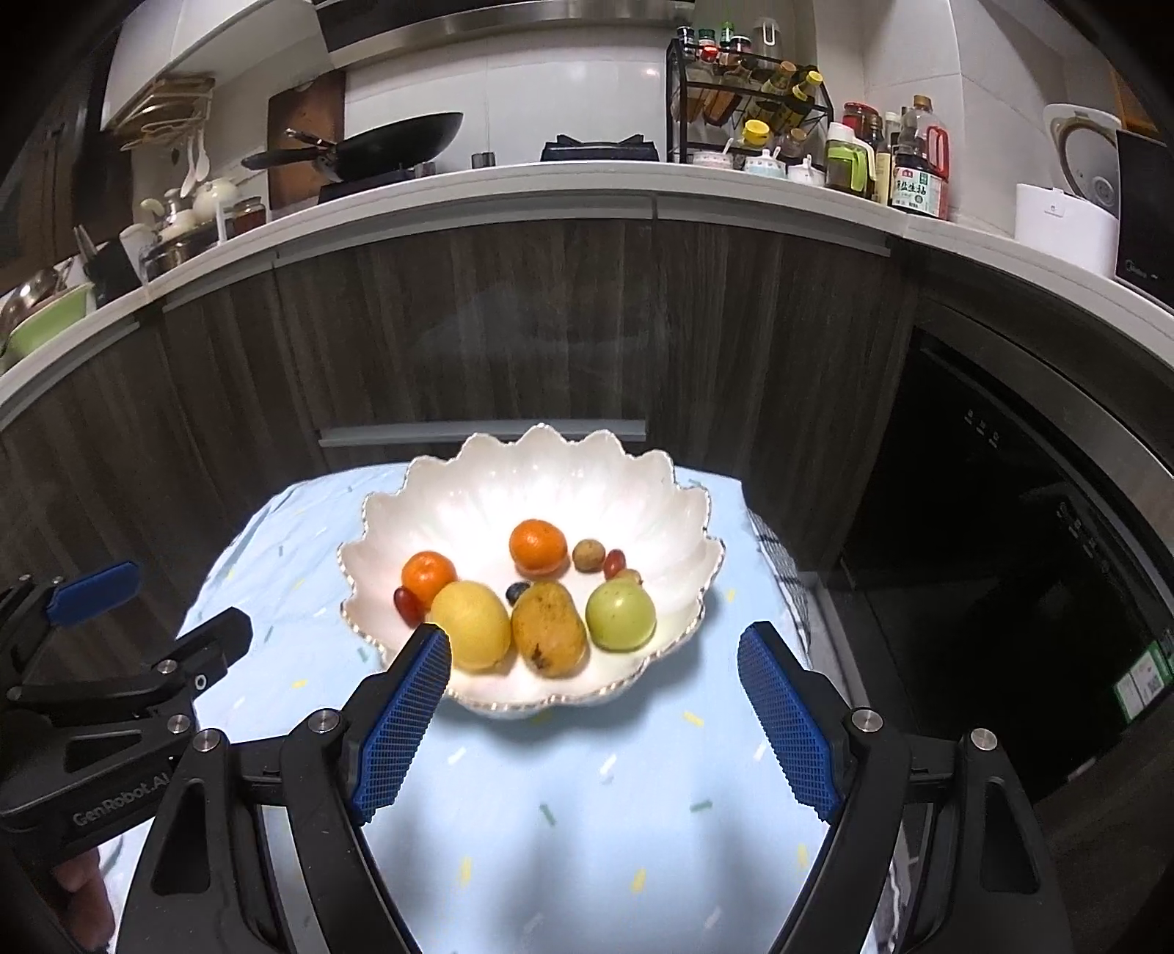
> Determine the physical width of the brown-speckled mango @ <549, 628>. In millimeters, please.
48 mm
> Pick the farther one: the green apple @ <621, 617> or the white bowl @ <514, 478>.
the white bowl
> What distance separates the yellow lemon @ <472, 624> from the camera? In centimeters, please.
27.6 cm
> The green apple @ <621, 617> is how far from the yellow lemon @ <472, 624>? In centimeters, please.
9.7 cm
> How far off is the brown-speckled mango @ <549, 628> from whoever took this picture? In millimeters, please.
285 mm
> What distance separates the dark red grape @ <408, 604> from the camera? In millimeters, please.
307 mm
